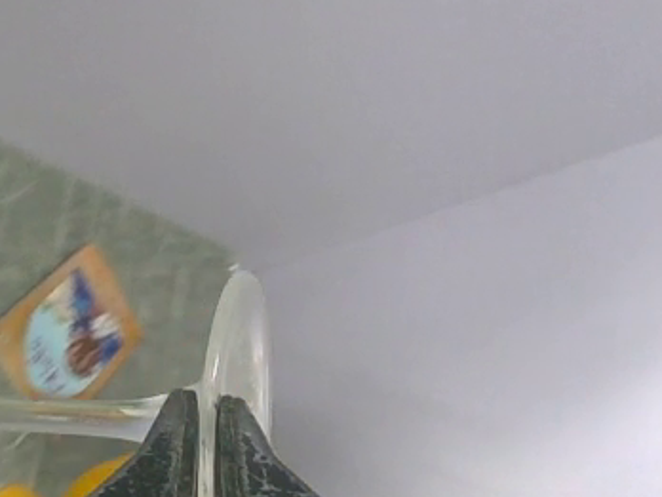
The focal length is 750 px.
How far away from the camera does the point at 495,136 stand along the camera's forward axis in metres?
0.882

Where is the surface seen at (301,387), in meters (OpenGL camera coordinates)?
(-0.043, -0.197, -1.051)

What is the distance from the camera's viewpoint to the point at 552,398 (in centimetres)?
89.9

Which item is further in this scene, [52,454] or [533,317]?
[533,317]

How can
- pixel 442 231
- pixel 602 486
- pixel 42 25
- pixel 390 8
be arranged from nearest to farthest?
pixel 42 25 < pixel 390 8 < pixel 602 486 < pixel 442 231

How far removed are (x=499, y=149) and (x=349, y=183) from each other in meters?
0.177

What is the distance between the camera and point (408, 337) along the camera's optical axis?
3.288 feet

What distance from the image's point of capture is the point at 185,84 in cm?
71.0

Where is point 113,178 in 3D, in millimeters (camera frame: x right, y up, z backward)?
(-253, 82, -850)

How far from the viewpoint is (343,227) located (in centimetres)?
105.4

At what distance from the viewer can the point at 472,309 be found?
0.974 m

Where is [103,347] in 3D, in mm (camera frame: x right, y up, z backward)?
(-249, -108, -788)

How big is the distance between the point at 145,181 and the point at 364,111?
0.881 feet

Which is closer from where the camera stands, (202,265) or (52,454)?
(52,454)

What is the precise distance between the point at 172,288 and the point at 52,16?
42.9 centimetres

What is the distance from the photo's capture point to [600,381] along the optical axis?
88.2cm

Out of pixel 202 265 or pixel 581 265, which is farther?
pixel 202 265

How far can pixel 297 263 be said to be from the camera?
111.6cm

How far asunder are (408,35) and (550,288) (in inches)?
15.41

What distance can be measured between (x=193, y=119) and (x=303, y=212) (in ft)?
0.881

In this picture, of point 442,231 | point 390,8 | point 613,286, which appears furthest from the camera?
point 442,231

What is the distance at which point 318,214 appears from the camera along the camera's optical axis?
101.0 cm

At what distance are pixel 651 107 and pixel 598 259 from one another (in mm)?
175
